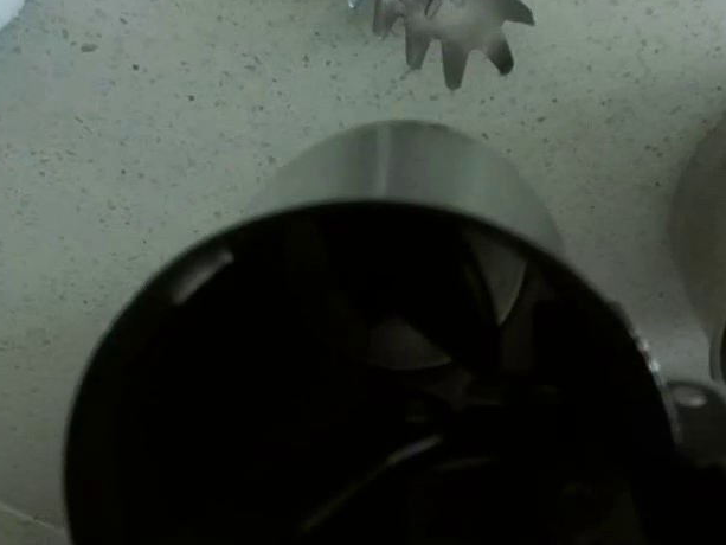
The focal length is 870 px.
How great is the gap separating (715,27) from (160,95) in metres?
0.252

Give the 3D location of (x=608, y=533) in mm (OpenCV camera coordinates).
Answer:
(26, 27, 90)

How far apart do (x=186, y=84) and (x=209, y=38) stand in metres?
0.026

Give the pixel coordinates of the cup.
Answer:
(405, 162)

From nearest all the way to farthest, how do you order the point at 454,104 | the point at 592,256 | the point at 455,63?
the point at 455,63
the point at 454,104
the point at 592,256

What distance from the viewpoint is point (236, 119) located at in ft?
1.345

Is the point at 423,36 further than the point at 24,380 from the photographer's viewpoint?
No

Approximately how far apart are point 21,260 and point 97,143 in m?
0.087

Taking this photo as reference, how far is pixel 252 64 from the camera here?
392mm

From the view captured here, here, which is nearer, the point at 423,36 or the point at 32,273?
the point at 423,36

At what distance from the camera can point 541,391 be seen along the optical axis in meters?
0.128

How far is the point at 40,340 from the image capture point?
50.0cm

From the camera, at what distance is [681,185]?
0.425 metres

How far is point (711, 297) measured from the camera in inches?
14.63

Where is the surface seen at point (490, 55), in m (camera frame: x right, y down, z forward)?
(0.054, -0.091, 0.360)

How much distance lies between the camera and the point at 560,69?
15.38 inches

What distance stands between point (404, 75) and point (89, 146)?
0.505 ft

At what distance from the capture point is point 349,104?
0.404 m
